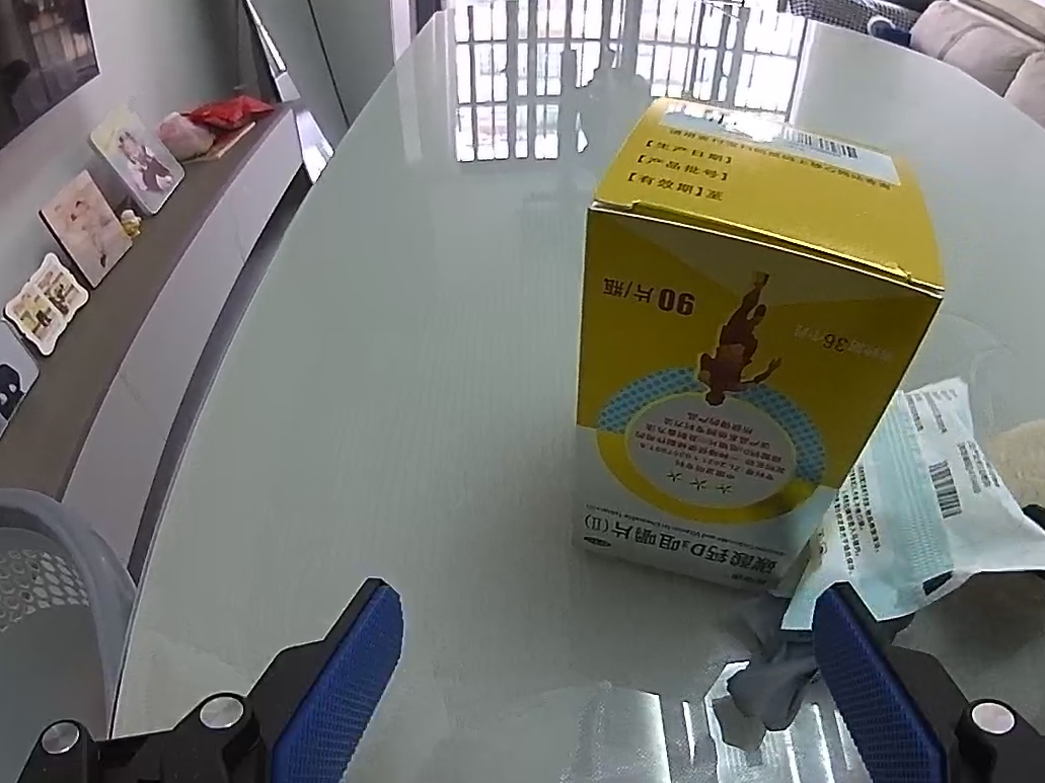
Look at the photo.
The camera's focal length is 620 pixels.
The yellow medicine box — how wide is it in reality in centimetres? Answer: 6.2 centimetres
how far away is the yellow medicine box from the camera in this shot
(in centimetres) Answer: 9.9 centimetres
